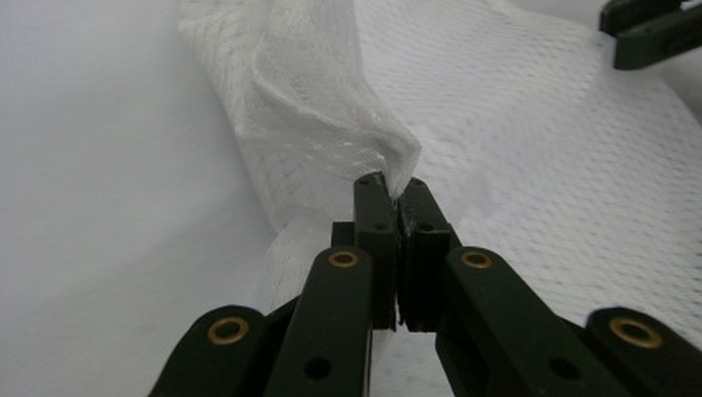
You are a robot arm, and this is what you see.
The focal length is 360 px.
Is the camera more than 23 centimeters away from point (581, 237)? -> no
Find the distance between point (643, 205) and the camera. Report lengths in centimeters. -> 17.4 centimeters
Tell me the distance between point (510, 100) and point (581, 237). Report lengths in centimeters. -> 7.5 centimeters
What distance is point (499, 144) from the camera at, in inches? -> 6.7 inches
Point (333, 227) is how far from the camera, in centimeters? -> 9.2 centimeters
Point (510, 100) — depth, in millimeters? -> 184 millimeters
